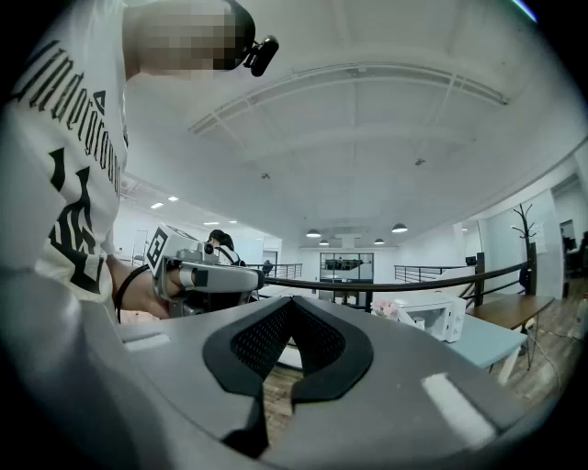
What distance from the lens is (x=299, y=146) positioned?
2750 mm

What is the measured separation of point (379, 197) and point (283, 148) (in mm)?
3812

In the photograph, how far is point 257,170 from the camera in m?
3.553

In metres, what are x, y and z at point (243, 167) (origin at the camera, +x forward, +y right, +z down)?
(3.320, -1.308, -1.568)

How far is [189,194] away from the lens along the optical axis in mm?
2225

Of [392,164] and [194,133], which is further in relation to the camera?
[392,164]

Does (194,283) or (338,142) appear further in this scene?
(338,142)

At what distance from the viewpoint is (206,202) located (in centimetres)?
260.6

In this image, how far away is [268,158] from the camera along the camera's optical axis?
123.33 inches

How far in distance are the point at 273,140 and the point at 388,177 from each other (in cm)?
328.6

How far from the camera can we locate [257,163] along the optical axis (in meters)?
3.307

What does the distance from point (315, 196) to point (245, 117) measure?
3405 millimetres

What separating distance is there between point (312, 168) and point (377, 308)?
3513 millimetres

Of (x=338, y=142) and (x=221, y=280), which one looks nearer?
(x=221, y=280)

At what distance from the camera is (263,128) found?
2.299 metres

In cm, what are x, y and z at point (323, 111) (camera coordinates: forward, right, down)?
(192.5, 50.5, -198.5)

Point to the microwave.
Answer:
(439, 316)

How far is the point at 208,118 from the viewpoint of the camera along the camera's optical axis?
174.1 cm
